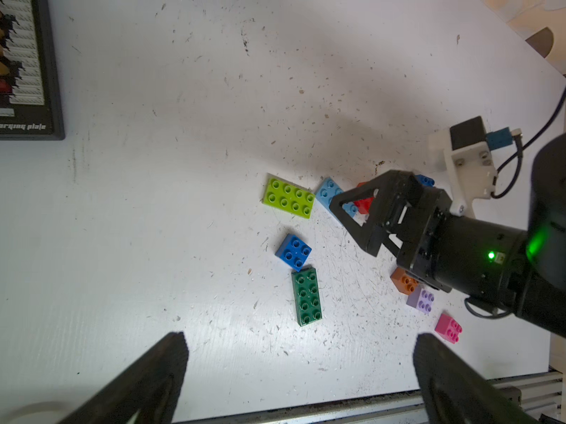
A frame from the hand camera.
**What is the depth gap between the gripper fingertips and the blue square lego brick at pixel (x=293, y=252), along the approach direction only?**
approximately 0.173 m

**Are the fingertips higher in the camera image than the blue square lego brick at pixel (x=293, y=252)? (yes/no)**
no

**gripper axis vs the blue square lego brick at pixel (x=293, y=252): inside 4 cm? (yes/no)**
no

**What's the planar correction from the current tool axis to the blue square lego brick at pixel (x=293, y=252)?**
left: 0.008 m, then down: 0.082 m

